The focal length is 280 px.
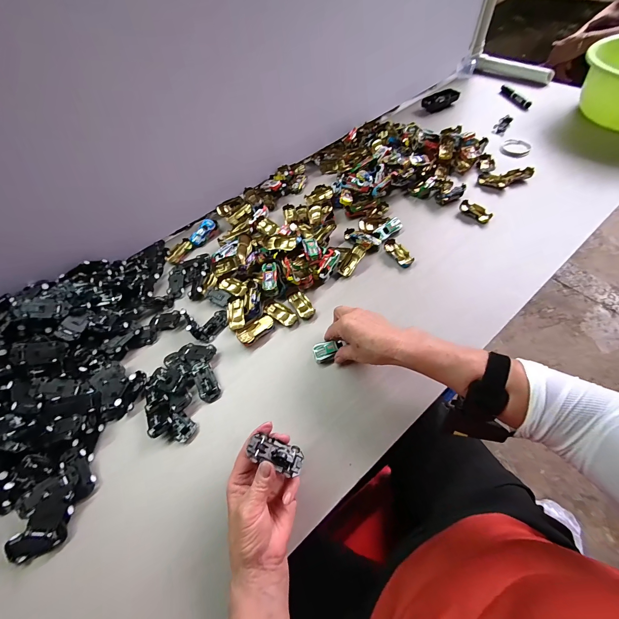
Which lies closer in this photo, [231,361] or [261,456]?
[261,456]

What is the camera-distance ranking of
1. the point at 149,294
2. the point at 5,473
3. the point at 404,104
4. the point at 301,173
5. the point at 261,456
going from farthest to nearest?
the point at 404,104
the point at 301,173
the point at 149,294
the point at 5,473
the point at 261,456

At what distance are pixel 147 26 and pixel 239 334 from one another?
1080 mm

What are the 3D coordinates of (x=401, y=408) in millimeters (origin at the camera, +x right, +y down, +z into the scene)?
(126, 135, 386)

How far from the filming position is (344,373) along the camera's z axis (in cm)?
42.6

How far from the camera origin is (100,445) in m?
0.40

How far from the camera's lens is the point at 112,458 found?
1.275 feet

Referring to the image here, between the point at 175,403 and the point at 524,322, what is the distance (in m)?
1.34

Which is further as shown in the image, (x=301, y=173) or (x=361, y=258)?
(x=301, y=173)

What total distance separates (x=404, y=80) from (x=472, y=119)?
0.39m

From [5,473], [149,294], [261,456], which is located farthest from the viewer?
[149,294]

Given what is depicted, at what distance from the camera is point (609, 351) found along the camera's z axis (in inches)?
44.52

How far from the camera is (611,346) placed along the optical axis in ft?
3.74

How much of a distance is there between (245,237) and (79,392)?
1.195 feet

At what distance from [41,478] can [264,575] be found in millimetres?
311

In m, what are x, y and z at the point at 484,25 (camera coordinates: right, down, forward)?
(0.502, -0.818, 0.813)

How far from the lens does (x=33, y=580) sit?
0.34 metres

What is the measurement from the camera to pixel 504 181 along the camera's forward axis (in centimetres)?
60.0

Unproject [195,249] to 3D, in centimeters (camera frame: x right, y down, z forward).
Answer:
(-24.4, -12.8, 60.6)

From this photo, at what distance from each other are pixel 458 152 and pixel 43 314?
34.04 inches

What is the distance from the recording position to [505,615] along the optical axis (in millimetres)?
219

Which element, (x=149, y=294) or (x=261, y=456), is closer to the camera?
(x=261, y=456)

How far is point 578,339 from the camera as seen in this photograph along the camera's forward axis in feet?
3.80
